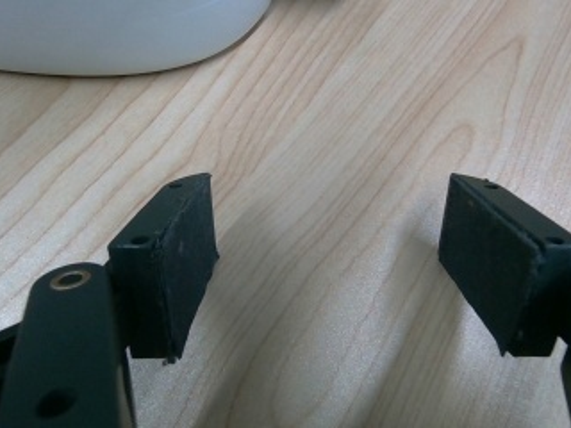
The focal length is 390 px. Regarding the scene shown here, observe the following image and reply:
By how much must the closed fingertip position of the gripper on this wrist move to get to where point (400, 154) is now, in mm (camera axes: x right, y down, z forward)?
(21, -21, 9)

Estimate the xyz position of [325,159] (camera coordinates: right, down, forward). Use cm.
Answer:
(1.3, -1.7, 12.0)

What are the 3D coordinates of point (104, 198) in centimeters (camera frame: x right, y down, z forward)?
(-5.3, -0.4, 11.7)

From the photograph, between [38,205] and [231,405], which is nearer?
[231,405]

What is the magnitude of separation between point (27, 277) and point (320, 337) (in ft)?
0.263

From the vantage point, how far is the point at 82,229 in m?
0.113

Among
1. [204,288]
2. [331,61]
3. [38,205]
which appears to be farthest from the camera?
[331,61]

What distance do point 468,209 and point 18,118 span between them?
13.9 centimetres

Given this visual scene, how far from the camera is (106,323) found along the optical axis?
0.058 metres

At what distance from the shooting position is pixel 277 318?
0.100m

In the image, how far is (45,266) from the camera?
0.108 metres

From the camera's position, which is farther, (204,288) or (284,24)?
(284,24)

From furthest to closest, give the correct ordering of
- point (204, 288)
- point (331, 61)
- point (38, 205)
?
1. point (331, 61)
2. point (38, 205)
3. point (204, 288)

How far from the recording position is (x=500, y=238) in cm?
6.9

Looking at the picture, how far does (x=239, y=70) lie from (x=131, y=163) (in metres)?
0.049

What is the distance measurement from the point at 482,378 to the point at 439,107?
84 millimetres

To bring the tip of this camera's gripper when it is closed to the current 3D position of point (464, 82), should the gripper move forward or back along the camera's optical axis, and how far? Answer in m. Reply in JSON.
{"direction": "forward", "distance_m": 0.021}

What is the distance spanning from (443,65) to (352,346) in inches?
4.06

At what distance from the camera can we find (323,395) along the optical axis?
3.60 inches

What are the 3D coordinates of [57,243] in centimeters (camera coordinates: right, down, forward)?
(-6.3, 0.8, 11.1)

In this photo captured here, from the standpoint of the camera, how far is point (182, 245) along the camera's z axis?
0.077 m

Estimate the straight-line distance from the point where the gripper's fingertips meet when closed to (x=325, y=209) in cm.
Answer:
0.5

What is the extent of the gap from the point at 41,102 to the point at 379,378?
0.447 ft

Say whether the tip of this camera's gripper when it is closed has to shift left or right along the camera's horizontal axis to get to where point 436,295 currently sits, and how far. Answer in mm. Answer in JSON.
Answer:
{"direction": "right", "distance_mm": 25}

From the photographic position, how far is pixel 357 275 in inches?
4.08

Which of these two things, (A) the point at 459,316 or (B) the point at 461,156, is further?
(B) the point at 461,156

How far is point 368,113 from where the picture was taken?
0.127 metres
